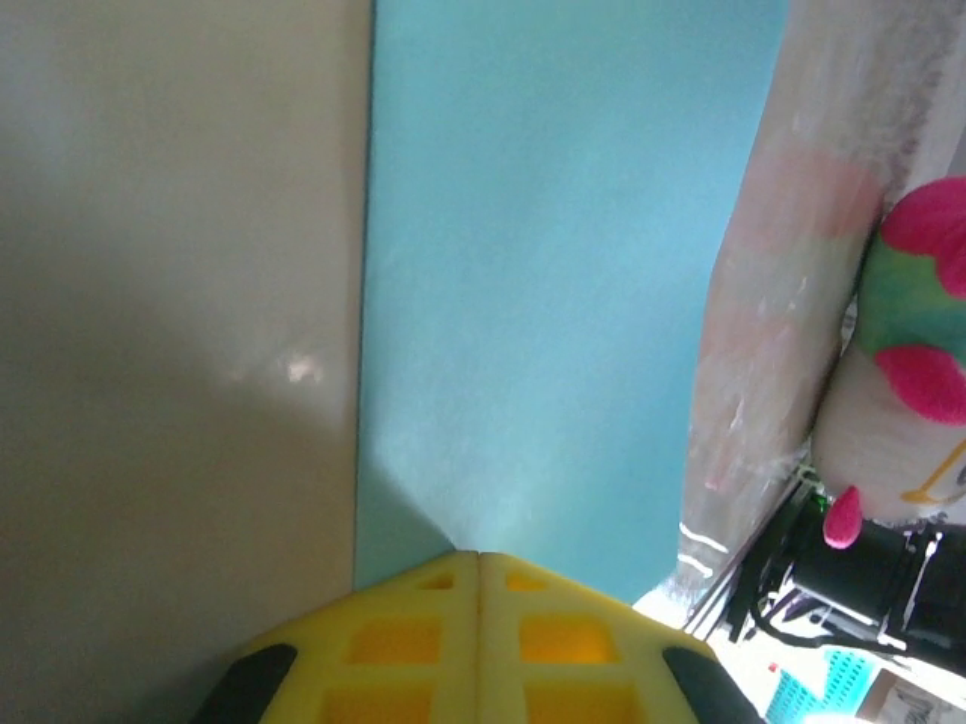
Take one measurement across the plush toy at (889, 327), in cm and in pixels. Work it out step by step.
True size ≈ 16.5 cm
Edges: (889, 214), (889, 521)
Apparent size = 521 - 214 = 307 px
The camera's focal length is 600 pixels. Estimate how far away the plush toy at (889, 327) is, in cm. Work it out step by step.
Depth = focal length * true size / apparent size = 600 * 16.5 / 307 = 32.2 cm
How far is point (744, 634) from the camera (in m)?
0.387
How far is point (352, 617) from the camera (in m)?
0.071
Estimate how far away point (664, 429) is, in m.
0.148
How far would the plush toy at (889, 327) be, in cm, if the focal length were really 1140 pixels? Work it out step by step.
Depth = focal length * true size / apparent size = 1140 * 16.5 / 307 = 61.3 cm
